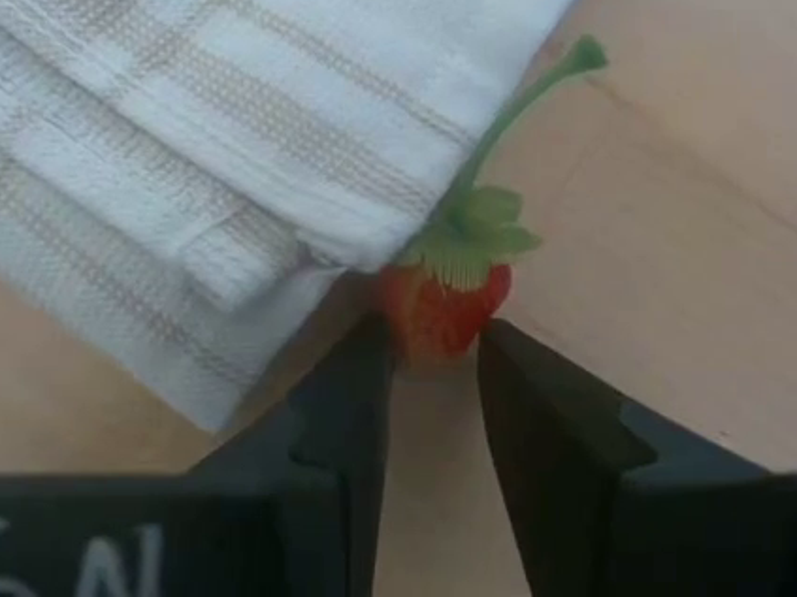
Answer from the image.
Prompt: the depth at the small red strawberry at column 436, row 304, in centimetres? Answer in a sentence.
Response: Seen from the camera, the small red strawberry at column 436, row 304 lies at a depth of 10.5 cm.

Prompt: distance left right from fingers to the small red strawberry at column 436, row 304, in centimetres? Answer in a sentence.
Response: I need to move sideways to line up with the small red strawberry at column 436, row 304, and the move is 0.1 cm right.

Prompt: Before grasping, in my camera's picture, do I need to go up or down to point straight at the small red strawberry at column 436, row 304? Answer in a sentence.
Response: In the camera picture, the jaws need to travel toward the small red strawberry at column 436, row 304 by going up.

